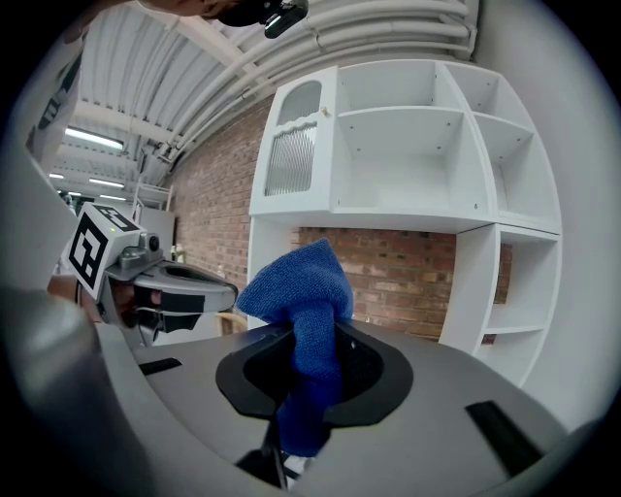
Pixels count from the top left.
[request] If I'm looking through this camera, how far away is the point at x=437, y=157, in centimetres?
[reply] 42.7cm
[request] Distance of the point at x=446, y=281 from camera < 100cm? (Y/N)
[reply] Y
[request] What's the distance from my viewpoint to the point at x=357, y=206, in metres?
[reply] 0.563m
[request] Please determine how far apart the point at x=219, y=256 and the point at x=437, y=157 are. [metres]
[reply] 1.506m
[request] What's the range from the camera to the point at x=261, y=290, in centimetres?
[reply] 8.6cm
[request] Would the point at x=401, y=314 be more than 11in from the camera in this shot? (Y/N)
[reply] Y
